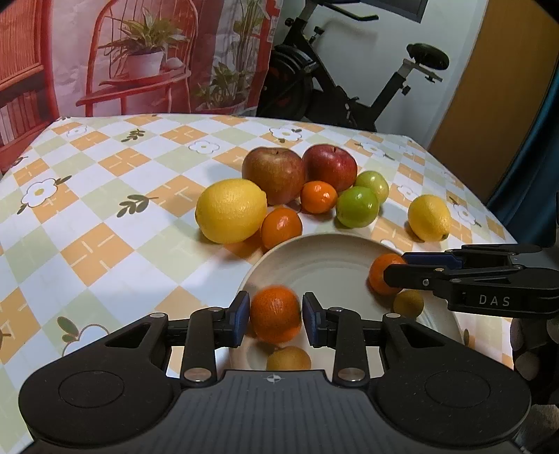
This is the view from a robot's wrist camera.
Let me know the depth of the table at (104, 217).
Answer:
8.8 inches
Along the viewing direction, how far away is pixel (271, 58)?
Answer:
46.5 inches
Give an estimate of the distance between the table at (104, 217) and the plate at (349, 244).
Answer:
9.5 inches
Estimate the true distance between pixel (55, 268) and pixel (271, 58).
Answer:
56.0 inches
